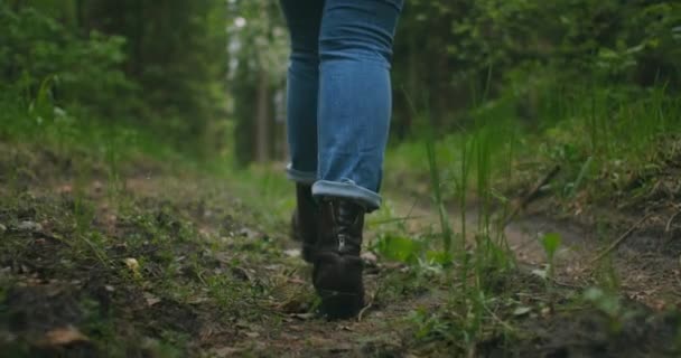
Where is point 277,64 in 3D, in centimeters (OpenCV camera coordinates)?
(-173, -314, 1658)

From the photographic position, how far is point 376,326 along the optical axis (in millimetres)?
1480

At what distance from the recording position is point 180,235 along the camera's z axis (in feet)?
7.14

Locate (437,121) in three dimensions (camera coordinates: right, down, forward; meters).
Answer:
(1.17, -0.70, 7.35)

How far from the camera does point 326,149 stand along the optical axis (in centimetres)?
156

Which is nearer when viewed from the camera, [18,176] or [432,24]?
[18,176]

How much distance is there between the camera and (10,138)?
136 inches

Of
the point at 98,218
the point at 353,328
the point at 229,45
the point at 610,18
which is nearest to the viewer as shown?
the point at 353,328

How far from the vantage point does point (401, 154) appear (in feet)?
21.0

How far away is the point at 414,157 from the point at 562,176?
3202mm

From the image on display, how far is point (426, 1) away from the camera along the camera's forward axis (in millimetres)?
4320

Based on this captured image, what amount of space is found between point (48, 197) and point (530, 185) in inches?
83.8

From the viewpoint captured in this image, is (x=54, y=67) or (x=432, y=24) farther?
(x=432, y=24)

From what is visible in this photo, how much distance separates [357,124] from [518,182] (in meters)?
1.66

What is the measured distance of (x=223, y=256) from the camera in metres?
2.12

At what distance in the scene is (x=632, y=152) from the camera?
7.09 ft

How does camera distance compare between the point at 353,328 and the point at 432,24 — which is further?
the point at 432,24

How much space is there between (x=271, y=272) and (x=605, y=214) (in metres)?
1.22

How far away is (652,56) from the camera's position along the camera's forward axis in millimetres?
2725

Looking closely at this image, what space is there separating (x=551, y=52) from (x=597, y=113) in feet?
4.11

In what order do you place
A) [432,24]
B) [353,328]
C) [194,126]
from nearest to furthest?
[353,328]
[432,24]
[194,126]

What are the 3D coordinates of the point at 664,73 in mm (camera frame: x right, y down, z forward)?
(1495, -488, 2799)

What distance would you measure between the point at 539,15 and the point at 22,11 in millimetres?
3083
